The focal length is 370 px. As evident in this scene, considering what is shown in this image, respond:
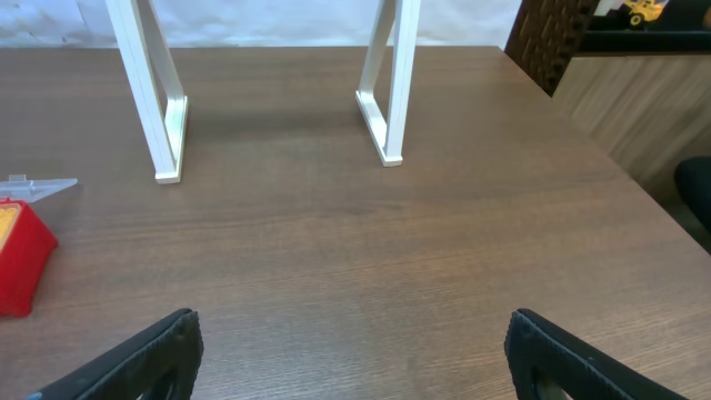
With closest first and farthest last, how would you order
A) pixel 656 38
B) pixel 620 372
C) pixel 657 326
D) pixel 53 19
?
pixel 620 372 → pixel 657 326 → pixel 53 19 → pixel 656 38

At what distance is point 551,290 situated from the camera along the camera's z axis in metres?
0.393

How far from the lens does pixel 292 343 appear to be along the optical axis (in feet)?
1.071

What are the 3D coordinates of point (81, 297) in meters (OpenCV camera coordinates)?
(-0.252, 0.088, 0.335)

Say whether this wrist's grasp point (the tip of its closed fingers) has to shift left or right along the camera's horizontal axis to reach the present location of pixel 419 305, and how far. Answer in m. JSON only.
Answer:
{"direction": "right", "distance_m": 0.066}

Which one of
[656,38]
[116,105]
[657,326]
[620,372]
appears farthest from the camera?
[656,38]

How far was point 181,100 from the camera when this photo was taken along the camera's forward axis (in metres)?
0.519

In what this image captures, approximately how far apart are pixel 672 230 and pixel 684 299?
112mm

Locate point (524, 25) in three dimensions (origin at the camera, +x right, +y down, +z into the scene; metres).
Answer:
(0.380, -0.394, 0.802)

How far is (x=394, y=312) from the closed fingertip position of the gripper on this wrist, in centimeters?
27.2

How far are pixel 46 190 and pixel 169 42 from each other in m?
0.358

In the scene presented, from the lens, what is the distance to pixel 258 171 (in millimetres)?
464

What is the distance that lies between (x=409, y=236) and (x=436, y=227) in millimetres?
38

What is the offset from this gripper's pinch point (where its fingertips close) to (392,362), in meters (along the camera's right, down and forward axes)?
(0.035, 0.113, 0.226)

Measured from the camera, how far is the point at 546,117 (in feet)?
2.048

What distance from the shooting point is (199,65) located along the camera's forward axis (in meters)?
0.612

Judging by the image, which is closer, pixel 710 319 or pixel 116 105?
pixel 710 319

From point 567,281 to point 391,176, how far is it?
239mm

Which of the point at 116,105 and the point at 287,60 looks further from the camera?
the point at 287,60

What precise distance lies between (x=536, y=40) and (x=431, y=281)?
0.730 meters

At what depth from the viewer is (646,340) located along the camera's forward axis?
0.366 meters

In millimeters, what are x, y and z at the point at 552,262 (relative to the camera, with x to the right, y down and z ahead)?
(230, 70, 418)

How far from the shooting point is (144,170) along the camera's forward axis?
17.48 inches

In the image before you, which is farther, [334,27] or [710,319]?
[334,27]

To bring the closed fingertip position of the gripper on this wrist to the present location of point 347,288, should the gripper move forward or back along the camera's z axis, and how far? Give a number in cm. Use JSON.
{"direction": "forward", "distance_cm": 26.9}

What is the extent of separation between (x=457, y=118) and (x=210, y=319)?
18.36 inches

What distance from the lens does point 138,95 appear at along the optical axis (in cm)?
37.2
